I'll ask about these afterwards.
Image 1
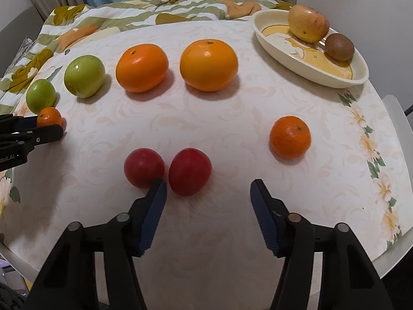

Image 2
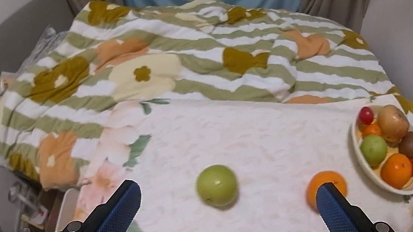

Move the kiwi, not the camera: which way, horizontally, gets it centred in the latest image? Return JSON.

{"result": "left"}

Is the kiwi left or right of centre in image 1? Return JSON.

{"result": "right"}

